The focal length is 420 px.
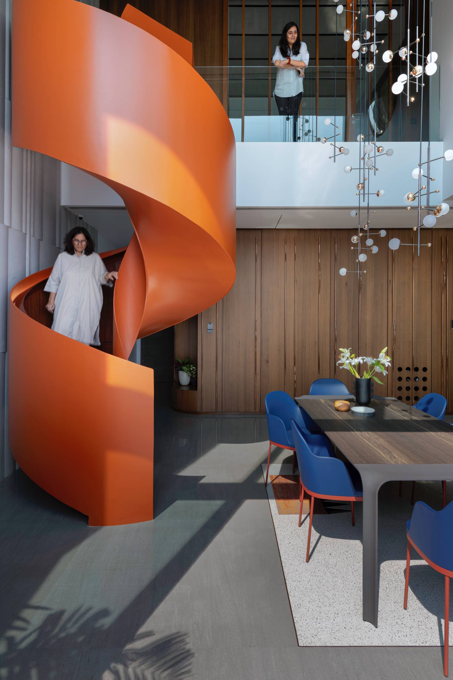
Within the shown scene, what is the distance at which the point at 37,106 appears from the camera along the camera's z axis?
3.02 meters

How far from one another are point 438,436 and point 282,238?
4.48 meters

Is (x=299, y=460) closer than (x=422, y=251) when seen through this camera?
Yes

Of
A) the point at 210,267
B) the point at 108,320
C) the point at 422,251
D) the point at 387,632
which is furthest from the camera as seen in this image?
the point at 422,251

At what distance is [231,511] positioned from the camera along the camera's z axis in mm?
3262

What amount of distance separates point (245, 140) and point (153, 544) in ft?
14.7

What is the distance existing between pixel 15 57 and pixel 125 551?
3712mm

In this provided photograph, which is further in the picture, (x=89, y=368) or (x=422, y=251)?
(x=422, y=251)

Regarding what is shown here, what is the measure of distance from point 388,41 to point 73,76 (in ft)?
19.7

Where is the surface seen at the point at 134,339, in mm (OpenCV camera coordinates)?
(-832, -4, 3801)

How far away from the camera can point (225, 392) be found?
658cm

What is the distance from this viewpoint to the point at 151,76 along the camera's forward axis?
299 cm

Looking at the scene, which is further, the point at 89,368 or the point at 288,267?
the point at 288,267

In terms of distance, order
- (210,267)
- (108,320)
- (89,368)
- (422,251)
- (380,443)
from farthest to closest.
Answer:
1. (422,251)
2. (108,320)
3. (210,267)
4. (89,368)
5. (380,443)

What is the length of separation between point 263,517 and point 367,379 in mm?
1433

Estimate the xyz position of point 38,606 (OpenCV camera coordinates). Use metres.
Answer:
(-0.97, 1.37, 2.15)

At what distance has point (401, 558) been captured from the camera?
2592mm

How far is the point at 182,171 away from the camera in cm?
308

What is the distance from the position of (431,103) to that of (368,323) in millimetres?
2996

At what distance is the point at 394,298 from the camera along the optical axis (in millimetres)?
6512

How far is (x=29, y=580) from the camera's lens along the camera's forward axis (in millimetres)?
2371

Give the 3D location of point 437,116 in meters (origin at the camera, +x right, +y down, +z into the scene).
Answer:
(2.49, -2.64, 4.95)

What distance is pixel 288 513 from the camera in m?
3.24
